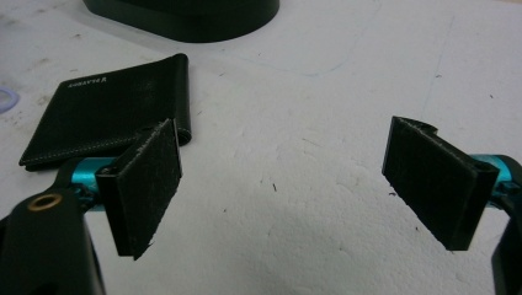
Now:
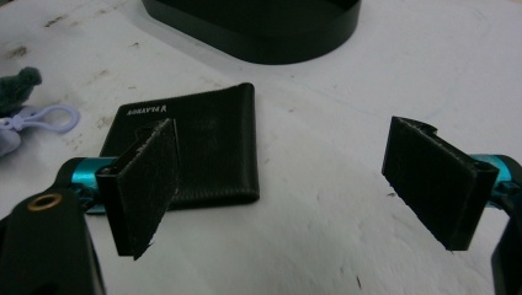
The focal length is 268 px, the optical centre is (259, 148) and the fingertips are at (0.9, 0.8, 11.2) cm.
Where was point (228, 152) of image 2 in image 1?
[162, 104]
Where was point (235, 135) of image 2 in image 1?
[169, 92]
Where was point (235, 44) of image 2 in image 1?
[173, 27]
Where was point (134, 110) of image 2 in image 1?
[75, 83]
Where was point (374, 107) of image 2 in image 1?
[292, 66]
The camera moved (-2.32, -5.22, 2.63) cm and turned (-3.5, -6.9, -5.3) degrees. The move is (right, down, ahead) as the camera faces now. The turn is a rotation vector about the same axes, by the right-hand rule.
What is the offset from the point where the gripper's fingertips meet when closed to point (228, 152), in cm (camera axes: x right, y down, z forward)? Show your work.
Match in image 1: (162, 104)
Lens distortion: small
Corrected for the turn = (162, 104) rotated by (3.5, 6.9, 5.3) degrees = (201, 82)
Parallax in y = 82 - 152 = -70 px
Pixels from centre = 82 - 148 = -66 px
Depth = (focal length * move down - pixels from centre * move ahead) / parallax = (268 * (-5.22) - (-66) * 2.63) / (-70) = (-1398.96 - (-173.58)) / (-70) = -1225.38 / (-70) = 17.5 cm
Right of the camera = (x - centre x) * depth / focal length = (228 - 259) * 17.5 / 268 = -2.0 cm
Down from the camera = (y - centre y) * depth / focal length = (152 - 148) * 17.5 / 268 = 0.3 cm
Offset = (right, down, depth) - fingertips = (-2.0, 0.3, 17.5) - (0.9, 0.8, 11.2) = (-2.9, -0.5, 6.3) cm
Between the fingers? no
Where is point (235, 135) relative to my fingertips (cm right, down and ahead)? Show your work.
Match in image 1: (169, 92)
Lens distortion: small
Corrected for the turn = (169, 92) rotated by (3.5, 6.9, 5.3) degrees = (209, 70)
Parallax in y = 70 - 135 = -65 px
Pixels from centre = 70 - 148 = -78 px
Depth = (focal length * move down - pixels from centre * move ahead) / parallax = (268 * (-5.22) - (-78) * 2.63) / (-65) = (-1398.96 - (-205.14)) / (-65) = -1193.82 / (-65) = 18.4 cm
Right of the camera = (x - centre x) * depth / focal length = (235 - 259) * 18.4 / 268 = -1.6 cm
Down from the camera = (y - centre y) * depth / focal length = (135 - 148) * 18.4 / 268 = -0.9 cm
Offset = (right, down, depth) - fingertips = (-1.6, -0.9, 18.4) - (0.9, 0.8, 11.2) = (-2.5, -1.7, 7.2) cm
Between the fingers? no
